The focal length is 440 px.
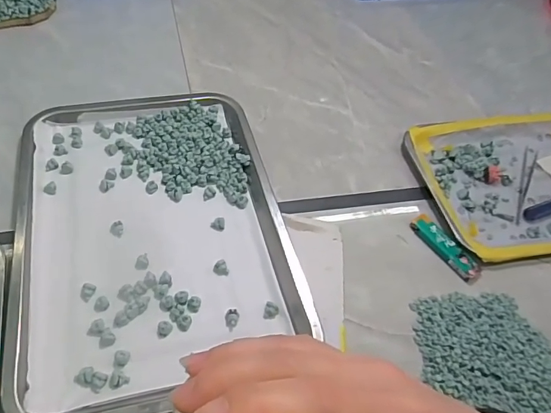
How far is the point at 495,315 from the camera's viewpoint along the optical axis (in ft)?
1.523

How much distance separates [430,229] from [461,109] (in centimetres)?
23.9

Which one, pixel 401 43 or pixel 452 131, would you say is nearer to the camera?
pixel 452 131

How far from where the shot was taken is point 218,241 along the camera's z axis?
45.1 centimetres

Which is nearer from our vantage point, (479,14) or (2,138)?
(2,138)

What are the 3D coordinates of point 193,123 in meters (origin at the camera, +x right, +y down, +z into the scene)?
(-0.103, -0.104, 0.527)

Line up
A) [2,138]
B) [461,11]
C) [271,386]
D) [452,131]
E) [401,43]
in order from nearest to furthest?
[271,386] → [2,138] → [452,131] → [401,43] → [461,11]

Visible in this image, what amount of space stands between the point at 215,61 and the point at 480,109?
38.5cm

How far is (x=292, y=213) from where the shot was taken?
0.502m

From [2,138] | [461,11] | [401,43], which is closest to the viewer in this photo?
[2,138]

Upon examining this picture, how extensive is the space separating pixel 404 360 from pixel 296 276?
12.1 centimetres

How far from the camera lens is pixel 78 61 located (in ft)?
1.889

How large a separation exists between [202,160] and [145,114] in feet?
0.339

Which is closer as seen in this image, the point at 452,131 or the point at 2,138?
the point at 2,138

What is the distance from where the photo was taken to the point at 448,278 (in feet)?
1.610

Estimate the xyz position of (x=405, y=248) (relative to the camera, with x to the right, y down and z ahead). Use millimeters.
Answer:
(138, 44, 502)

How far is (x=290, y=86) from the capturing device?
0.617 metres

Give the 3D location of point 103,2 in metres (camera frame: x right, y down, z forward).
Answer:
(-0.288, -0.342, 0.672)

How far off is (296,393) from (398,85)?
0.584 metres

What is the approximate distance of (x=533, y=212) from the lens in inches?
21.58

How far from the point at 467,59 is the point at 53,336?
27.78 inches

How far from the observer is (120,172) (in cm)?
47.3

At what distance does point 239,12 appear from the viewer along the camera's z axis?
70.9cm
